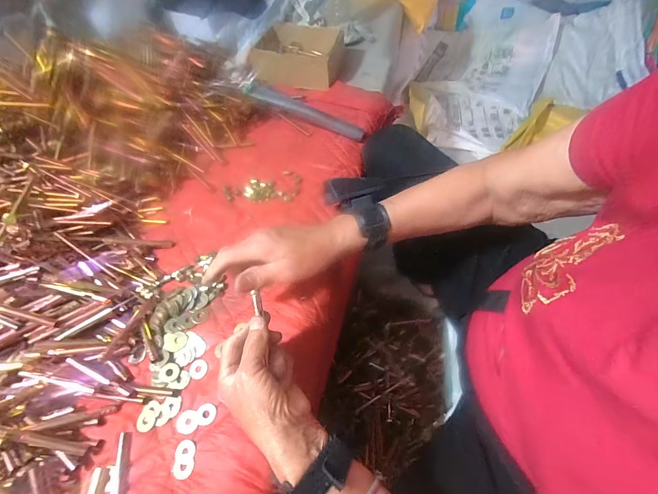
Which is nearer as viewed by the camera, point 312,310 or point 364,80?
point 312,310

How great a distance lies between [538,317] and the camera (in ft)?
0.884

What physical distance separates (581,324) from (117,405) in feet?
1.534

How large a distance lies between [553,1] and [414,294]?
1586 mm

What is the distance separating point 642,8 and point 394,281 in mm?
1372

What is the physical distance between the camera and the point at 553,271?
0.847 ft

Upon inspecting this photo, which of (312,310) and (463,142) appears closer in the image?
(312,310)

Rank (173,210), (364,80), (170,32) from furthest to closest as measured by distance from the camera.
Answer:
(170,32) → (364,80) → (173,210)

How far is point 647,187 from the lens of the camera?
20.3 cm

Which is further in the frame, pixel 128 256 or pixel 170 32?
pixel 170 32

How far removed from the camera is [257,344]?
30.1 centimetres

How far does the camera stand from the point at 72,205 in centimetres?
47.1

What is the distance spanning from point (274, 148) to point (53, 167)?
0.359 meters

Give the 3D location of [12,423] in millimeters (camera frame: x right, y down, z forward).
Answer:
(-344, 192, 345)

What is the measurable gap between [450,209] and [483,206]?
0.041 meters

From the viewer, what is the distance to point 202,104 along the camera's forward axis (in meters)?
0.612

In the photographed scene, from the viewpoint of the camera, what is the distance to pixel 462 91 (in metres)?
1.291

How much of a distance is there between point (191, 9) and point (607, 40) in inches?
57.80

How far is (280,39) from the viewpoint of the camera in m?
0.761

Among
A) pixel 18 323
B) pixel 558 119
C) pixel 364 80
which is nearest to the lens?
pixel 18 323

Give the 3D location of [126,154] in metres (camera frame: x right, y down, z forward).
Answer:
(-0.356, -0.162, 0.557)

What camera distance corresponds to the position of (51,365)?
0.367 metres

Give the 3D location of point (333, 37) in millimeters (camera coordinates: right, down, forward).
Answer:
(11, -484, 734)
